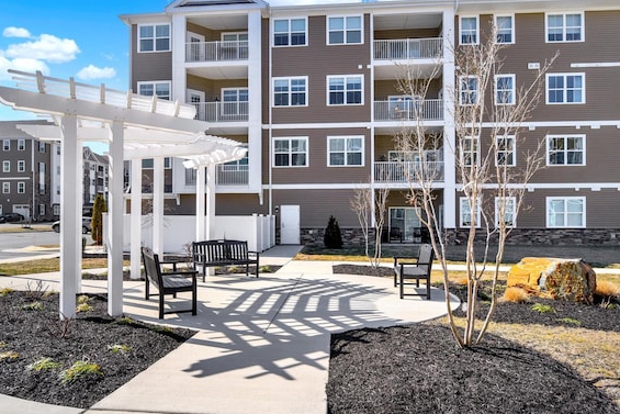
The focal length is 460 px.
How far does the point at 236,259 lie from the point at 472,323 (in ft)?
21.8

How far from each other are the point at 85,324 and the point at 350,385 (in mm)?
3859

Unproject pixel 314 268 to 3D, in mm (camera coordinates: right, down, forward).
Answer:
(121, 1758, 13120)

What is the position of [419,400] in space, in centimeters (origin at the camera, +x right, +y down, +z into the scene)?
(93, 164, 393)

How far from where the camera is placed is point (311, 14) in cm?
2284

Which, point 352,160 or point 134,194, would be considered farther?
point 352,160

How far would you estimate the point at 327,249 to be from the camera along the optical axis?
65.6ft

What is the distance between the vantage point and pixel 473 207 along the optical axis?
4.89 m

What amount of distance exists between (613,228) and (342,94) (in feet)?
48.1

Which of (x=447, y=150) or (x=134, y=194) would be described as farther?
(x=447, y=150)

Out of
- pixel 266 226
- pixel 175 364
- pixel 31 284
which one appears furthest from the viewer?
pixel 266 226

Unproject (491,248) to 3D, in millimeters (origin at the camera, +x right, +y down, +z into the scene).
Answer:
(8379, 1932, 21492)

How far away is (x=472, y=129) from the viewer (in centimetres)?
470

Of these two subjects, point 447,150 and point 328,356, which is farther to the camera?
point 447,150

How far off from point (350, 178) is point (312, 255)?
21.1ft

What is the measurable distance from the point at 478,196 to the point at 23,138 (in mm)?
62861

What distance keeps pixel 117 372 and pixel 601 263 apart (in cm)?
1618

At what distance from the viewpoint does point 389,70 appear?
75.5 ft

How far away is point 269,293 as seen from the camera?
8965mm

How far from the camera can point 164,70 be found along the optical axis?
77.2ft

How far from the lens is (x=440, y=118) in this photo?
22.4m

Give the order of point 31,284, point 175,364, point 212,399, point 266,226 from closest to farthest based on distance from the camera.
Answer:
point 212,399, point 175,364, point 31,284, point 266,226

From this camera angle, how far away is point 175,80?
74.3 feet
